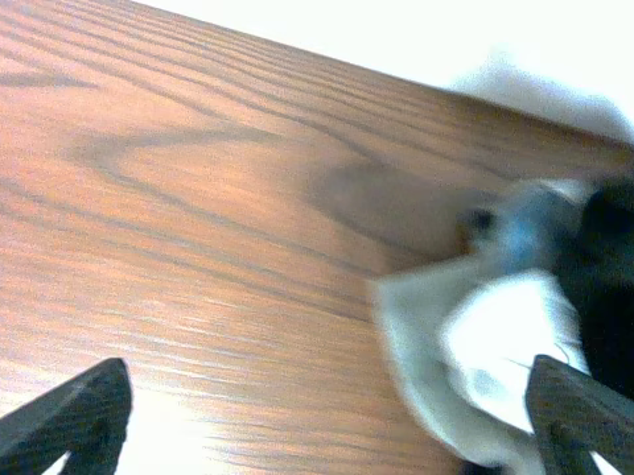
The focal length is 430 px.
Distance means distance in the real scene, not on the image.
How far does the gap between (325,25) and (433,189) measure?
0.383ft

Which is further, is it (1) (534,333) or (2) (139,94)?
(2) (139,94)

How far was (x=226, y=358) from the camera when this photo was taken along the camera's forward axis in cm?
23.4

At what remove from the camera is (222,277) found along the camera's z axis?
0.243 metres

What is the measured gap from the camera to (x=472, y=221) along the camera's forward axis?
0.869 ft

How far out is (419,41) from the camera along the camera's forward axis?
24.1 cm

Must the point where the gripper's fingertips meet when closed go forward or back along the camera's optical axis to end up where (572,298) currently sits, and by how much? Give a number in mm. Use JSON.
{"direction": "forward", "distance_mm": 58}

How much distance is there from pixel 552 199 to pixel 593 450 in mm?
125

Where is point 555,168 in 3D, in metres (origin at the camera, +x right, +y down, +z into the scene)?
(0.158, -0.046, 0.279)

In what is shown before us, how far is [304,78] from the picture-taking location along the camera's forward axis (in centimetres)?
27.2

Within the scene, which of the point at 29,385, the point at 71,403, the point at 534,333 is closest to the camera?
the point at 71,403

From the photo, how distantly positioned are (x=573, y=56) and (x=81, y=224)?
0.929ft

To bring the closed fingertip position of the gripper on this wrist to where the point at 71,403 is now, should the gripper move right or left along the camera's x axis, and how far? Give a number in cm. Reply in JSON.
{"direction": "left", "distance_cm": 4.5}

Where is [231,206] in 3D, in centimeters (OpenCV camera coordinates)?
(-5.0, -1.8, 25.1)

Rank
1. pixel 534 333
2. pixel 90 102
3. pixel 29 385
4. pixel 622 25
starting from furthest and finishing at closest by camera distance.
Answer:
1. pixel 90 102
2. pixel 29 385
3. pixel 622 25
4. pixel 534 333

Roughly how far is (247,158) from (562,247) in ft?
0.570

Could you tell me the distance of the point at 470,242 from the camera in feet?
0.859

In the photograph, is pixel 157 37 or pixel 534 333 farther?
pixel 157 37

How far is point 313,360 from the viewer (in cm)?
23.9

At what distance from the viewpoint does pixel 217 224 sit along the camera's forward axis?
248 millimetres

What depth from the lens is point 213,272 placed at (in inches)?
9.55

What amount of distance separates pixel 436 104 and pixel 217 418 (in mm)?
231

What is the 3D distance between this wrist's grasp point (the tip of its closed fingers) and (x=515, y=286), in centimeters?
10.5

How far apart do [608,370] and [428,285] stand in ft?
0.259

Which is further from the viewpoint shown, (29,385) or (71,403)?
(29,385)

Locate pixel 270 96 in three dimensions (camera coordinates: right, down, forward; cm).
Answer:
(-2.9, -8.8, 26.7)

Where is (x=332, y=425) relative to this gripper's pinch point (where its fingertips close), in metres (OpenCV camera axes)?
(0.007, 0.068, 0.138)
